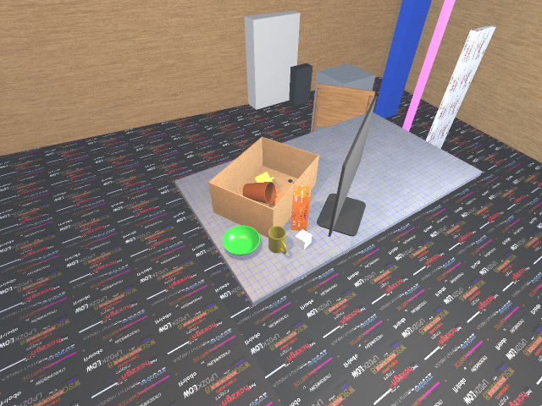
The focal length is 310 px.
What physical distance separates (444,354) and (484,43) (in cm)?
202.0

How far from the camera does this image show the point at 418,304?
191.5cm

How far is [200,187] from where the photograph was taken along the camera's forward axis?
1461 millimetres

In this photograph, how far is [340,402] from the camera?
60.23 inches

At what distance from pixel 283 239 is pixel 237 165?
424 millimetres

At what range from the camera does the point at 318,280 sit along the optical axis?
2035 mm

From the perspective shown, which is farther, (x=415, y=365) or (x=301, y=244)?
(x=415, y=365)

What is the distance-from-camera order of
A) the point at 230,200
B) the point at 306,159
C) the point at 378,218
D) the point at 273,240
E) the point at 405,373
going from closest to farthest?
1. the point at 273,240
2. the point at 230,200
3. the point at 378,218
4. the point at 306,159
5. the point at 405,373

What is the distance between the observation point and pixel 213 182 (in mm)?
1248

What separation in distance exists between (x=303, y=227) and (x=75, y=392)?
1.44m

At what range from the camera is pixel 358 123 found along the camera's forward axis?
1.91 meters

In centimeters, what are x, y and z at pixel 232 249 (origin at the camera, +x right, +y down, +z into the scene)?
(-14.8, 18.0, 118.2)

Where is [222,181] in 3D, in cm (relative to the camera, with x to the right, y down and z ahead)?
(-20.6, -9.1, 130.1)

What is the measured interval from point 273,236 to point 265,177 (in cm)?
27.2

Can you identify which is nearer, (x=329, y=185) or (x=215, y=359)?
(x=329, y=185)

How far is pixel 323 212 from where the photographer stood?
1327 millimetres

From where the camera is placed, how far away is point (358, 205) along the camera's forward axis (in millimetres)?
1358
